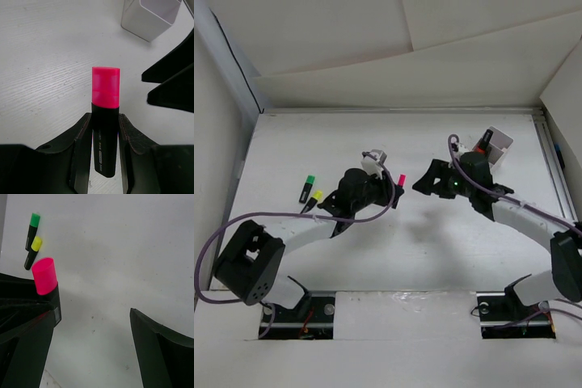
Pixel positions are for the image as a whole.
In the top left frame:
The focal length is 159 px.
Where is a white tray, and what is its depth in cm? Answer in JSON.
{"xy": [151, 16], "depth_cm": 32.2}
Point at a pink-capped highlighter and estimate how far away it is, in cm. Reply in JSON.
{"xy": [106, 91], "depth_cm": 12.6}
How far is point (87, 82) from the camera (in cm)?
28.7
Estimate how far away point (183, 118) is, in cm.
38.4
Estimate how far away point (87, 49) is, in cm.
30.5
